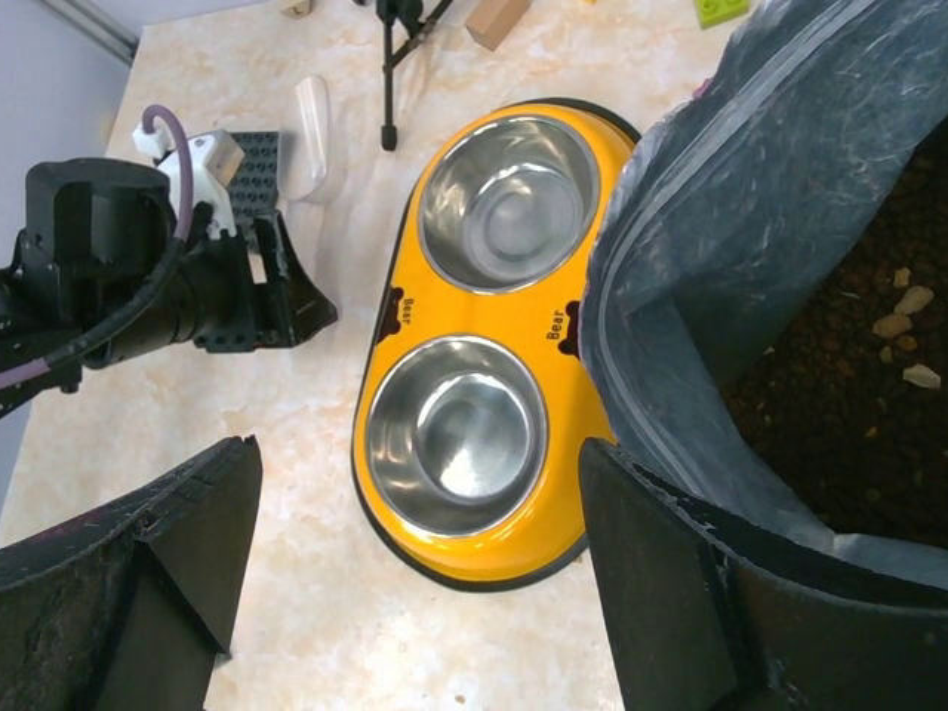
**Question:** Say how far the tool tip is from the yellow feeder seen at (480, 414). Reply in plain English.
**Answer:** The gap from the gripper tips to the yellow feeder seen at (480, 414) is around 32.9 cm.

